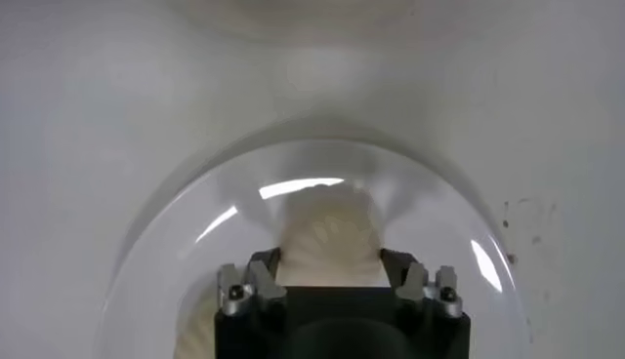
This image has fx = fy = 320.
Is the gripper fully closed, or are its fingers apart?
Open, with the fingers apart.
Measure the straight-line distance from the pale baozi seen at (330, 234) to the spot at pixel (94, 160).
19.2 centimeters
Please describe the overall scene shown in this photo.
A black gripper with metal fittings reaches over a round, shiny white plate, with its fingers on either side of a pale, pleated item resembling a bun or dumpling. Part of another pale item is visible on the plate near the lower left. The plate rests on a light grey or white surface with a few small dark specks to the right.
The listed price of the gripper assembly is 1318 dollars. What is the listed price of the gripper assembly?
1318 dollars
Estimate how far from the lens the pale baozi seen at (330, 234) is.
23.7 centimeters
